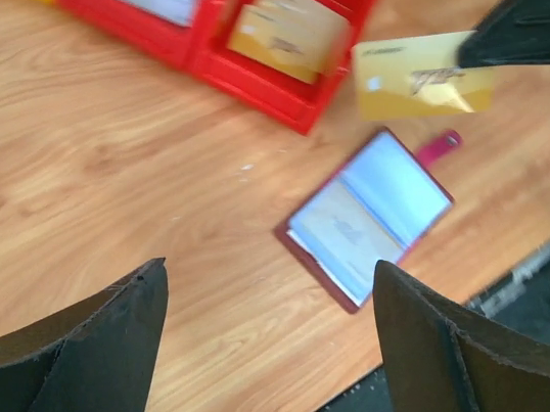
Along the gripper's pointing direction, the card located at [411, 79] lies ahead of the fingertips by 16.1 centimeters.
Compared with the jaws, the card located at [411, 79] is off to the right.
